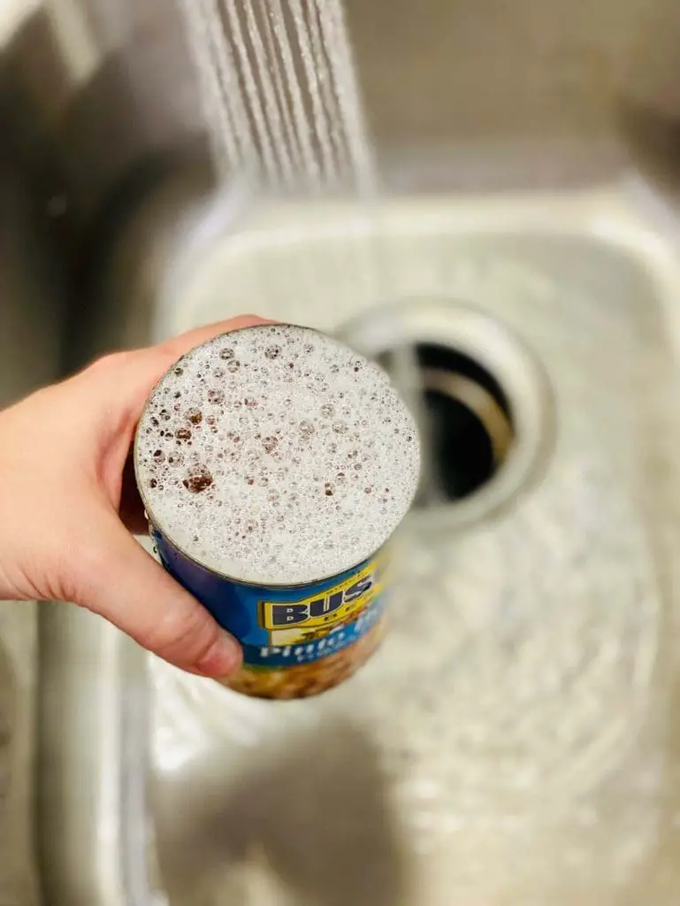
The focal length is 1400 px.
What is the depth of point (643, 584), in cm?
61.0
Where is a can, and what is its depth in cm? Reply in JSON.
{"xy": [272, 610], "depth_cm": 38.9}
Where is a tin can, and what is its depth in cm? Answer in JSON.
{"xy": [243, 600], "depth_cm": 38.7}
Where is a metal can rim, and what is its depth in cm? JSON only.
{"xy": [171, 539], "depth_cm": 37.9}
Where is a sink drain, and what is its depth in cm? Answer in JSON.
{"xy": [463, 402], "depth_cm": 64.7}
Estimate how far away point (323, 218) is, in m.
0.69
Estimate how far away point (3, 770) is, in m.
0.54
